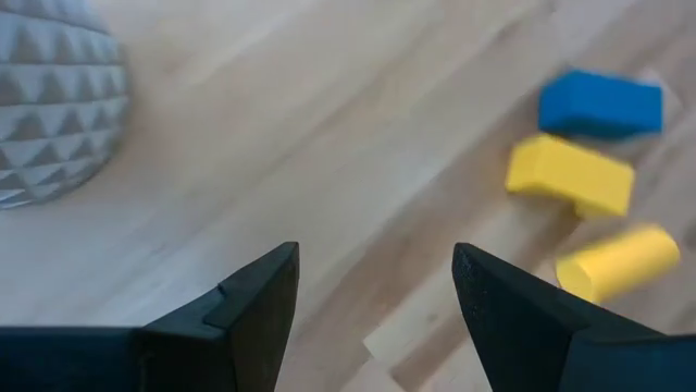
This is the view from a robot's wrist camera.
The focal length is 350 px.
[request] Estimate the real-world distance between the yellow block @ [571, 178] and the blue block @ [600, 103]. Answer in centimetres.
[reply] approx 5 centimetres
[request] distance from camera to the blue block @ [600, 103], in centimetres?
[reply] 21 centimetres.
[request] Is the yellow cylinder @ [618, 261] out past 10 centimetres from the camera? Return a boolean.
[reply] true
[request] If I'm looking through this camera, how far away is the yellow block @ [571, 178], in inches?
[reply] 8 inches or so.
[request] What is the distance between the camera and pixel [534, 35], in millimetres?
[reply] The depth is 237 millimetres.
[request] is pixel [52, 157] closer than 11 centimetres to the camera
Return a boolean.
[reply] false
